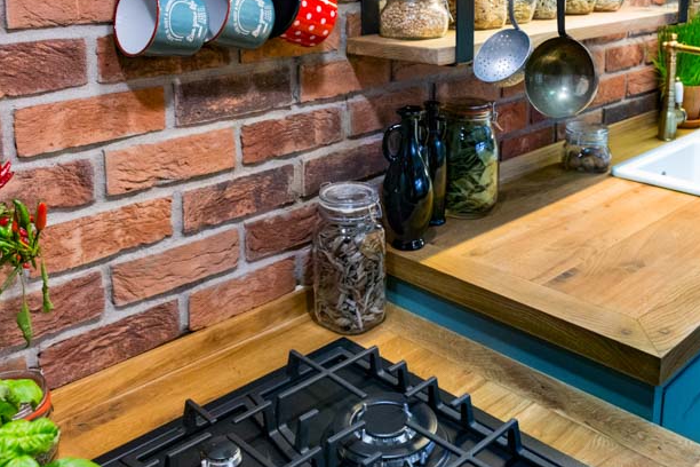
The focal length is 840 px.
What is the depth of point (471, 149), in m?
1.551
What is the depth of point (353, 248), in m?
1.314
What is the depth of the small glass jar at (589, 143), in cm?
185.1
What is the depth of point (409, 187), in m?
1.370
